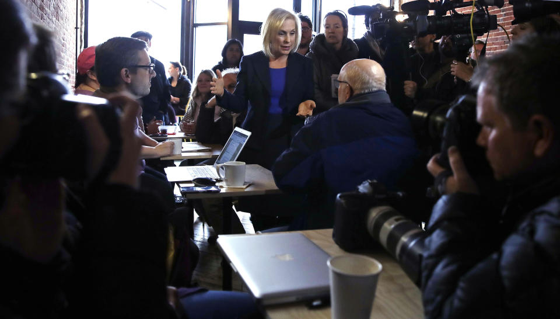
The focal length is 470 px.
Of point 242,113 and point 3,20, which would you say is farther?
point 242,113

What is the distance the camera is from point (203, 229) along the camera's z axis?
3.15 m

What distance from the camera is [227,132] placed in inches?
137

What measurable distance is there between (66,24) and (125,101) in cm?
440

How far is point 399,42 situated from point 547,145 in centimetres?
218

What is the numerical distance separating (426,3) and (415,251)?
1.96 m

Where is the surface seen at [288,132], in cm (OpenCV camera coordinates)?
(5, -16, 272)

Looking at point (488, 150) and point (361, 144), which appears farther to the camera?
point (361, 144)

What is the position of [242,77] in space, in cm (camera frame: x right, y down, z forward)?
(-22, -49, 285)

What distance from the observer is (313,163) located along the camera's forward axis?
1.72 meters

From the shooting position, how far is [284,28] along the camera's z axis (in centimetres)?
277

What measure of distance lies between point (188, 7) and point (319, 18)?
718cm

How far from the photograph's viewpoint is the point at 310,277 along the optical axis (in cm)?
90

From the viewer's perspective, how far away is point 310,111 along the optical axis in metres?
2.54

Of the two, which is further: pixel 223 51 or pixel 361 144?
pixel 223 51

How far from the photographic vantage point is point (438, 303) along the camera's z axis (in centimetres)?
66

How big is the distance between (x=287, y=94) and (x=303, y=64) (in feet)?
0.75

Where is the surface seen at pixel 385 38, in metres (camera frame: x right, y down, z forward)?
(0.59, -0.68, 2.66)

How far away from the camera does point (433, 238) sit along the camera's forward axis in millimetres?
708

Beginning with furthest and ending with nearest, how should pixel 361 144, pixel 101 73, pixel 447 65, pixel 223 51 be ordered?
1. pixel 223 51
2. pixel 447 65
3. pixel 361 144
4. pixel 101 73

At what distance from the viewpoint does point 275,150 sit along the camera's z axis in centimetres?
269

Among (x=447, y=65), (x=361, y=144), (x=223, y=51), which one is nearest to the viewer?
(x=361, y=144)

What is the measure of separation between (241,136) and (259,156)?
24 centimetres
